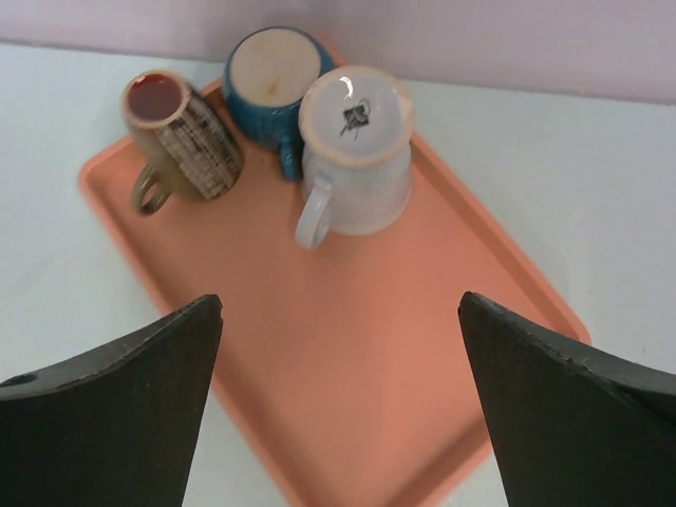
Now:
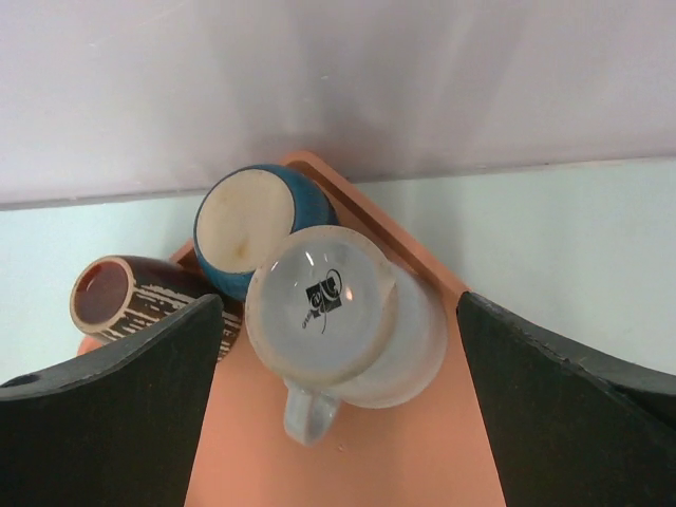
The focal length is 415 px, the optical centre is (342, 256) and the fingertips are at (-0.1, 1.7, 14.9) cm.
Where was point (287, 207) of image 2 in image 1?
[314, 61]
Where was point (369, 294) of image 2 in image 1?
[391, 115]
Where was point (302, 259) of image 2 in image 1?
[343, 88]
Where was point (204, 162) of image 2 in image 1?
[206, 27]
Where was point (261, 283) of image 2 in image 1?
[312, 99]
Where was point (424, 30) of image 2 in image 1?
out of view
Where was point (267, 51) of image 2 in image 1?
out of view
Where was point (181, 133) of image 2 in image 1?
out of view
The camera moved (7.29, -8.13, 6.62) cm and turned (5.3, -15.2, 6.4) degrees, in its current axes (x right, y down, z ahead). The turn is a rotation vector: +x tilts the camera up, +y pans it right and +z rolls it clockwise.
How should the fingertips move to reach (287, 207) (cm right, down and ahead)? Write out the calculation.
In image 1: (314, 61)
Lens distortion: small
Without the rotation = (314, 61) rotated by (-5.3, 15.2, -6.4) degrees = (405, 102)
Shift in x = 405 − 287 = 118 px
Pixels from centre = 405 − 342 = 63 px
Depth = (focal length × move right − pixels from centre × move ahead) / shift = (415 × 7.29 − 63 × 6.62) / 118 = (3025.35 − 417.06) / 118 = 2608.29 / 118 = 22.1 cm
Right of the camera = (x − centre x) × depth / focal length = (287 − 342) × 22.1 / 415 = -2.9 cm
Down from the camera = (y − centre y) × depth / focal length = (207 − 256) × 22.1 / 415 = -2.6 cm
Offset = (right, down, depth) − fingertips = (-2.9, -2.6, 22.1) − (-0.1, 1.7, 14.9) = (-2.8, -4.3, 7.2) cm
Between the fingers? no
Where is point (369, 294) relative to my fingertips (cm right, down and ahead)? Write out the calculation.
In image 1: (391, 115)
Lens distortion: small
Without the rotation = (391, 115) rotated by (-5.3, 15.2, -6.4) degrees = (491, 138)
Shift in y = 138 − 294 = -156 px
Pixels from centre = 138 − 256 = -118 px
Depth = (focal length × move down − pixels from centre × move ahead) / shift = (415 × (-8.13) − (-118) × 6.62) / (-156) = (-3373.95 − (-781.16)) / (-156) = -2592.79 / (-156) = 16.6 cm
Right of the camera = (x − centre x) × depth / focal length = (369 − 342) × 16.6 / 415 = 1.1 cm
Down from the camera = (y − centre y) × depth / focal length = (294 − 256) × 16.6 / 415 = 1.5 cm
Offset = (right, down, depth) − fingertips = (1.1, 1.5, 16.6) − (-0.1, 1.7, 14.9) = (1.2, -0.2, 1.7) cm
Between the fingers? maybe
